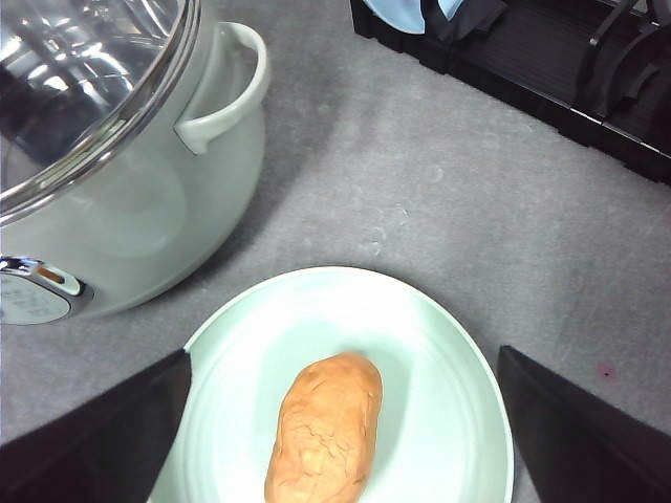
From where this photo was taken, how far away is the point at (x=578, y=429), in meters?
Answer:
about 0.089 meters
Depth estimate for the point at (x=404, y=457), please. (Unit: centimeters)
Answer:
about 27.0 centimeters
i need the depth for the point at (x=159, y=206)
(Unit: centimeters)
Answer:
about 25.4 centimeters
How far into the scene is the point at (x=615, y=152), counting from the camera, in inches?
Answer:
about 12.8 inches
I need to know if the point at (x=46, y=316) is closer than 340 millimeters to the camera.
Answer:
yes
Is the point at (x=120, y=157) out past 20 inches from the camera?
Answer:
no
